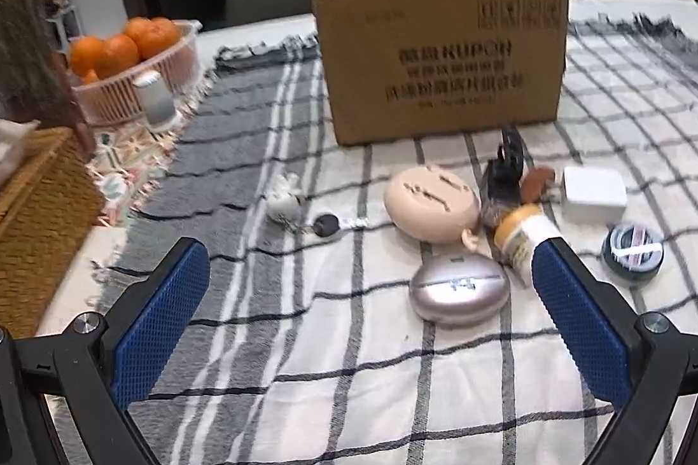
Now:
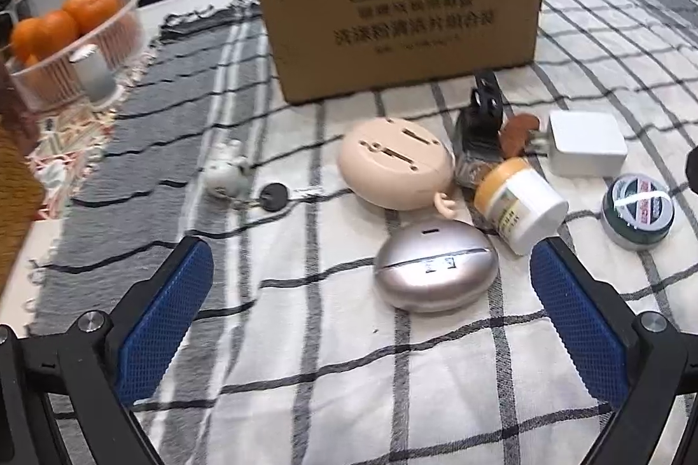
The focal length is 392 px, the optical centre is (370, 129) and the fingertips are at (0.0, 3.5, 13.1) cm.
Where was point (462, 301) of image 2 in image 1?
[478, 317]
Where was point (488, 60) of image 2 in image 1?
[516, 116]
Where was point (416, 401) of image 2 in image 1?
[436, 394]
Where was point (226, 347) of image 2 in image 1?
[280, 345]
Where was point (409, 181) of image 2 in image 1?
[442, 219]
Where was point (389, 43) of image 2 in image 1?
[431, 99]
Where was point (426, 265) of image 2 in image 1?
[451, 285]
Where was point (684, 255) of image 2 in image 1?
[671, 292]
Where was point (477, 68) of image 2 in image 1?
[505, 122]
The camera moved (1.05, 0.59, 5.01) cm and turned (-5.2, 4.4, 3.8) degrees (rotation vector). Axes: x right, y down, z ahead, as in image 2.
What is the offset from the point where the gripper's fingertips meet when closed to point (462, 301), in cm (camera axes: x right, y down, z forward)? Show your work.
In image 1: (478, 317)
Lens distortion: too large to triangulate
Depth by eye ≈ 17.2 cm
Right of the camera ≈ 4.4 cm
Down from the camera ≈ 8.3 cm
From the fingertips = (right, down, depth) - fingertips = (4.4, 8.3, 17.2) - (0.0, 3.5, 13.1) = (4.4, 4.8, 4.1) cm
Between the fingers? no
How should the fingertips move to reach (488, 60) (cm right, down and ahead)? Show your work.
In image 1: (516, 116)
Lens distortion: too large to triangulate
Depth by eye ≈ 33.1 cm
Right of the camera ≈ 10.5 cm
Down from the camera ≈ -6.1 cm
From the fingertips = (right, down, depth) - fingertips = (10.5, -6.1, 33.1) - (0.0, 3.5, 13.1) = (10.5, -9.6, 20.0) cm
Between the fingers? no
